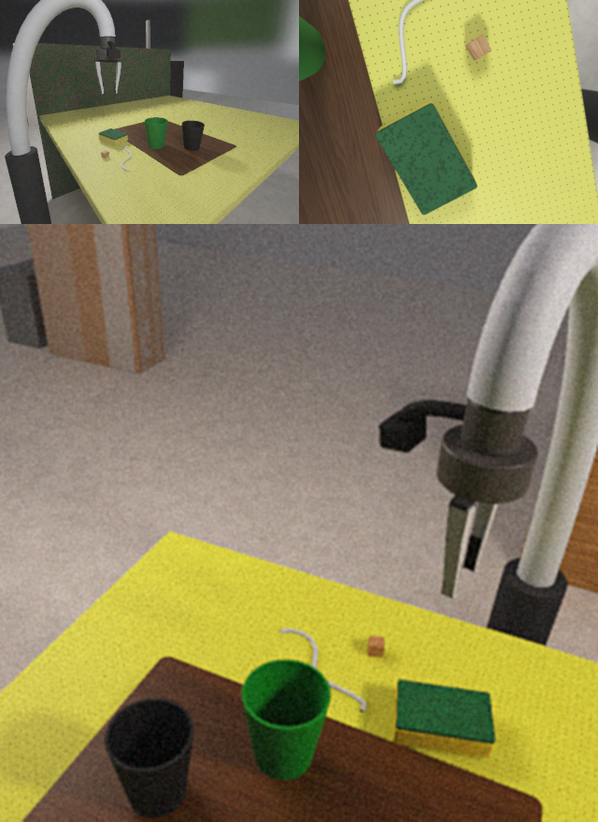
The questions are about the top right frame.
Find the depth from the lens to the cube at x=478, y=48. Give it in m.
Its depth is about 0.296 meters.
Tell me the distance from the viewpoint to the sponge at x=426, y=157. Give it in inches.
Maybe 11.7 inches.
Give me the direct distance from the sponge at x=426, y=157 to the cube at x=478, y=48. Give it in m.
About 0.125 meters.
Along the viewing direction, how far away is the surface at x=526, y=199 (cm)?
Depth: 34.8 centimeters.
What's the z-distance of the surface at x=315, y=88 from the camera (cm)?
30.8 centimeters, roughly.
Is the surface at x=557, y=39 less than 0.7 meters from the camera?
yep
